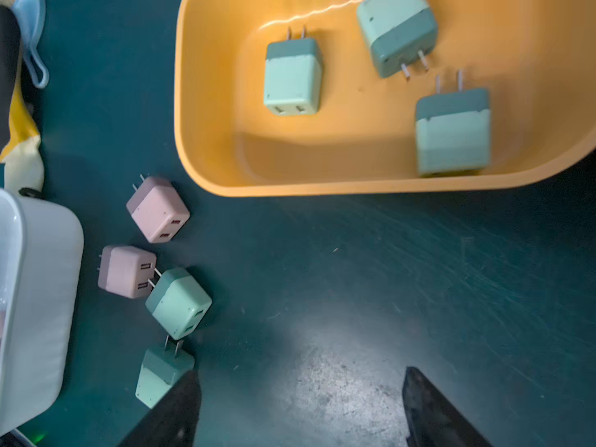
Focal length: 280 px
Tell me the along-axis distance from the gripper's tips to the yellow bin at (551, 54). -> 13.2 cm
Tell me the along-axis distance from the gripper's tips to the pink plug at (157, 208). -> 17.1 cm
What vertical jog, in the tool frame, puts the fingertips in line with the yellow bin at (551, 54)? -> 10.4 cm up
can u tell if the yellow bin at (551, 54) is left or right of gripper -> right
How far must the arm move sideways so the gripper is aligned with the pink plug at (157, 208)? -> 13.1 cm to the left
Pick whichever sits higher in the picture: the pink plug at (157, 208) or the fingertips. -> the pink plug at (157, 208)
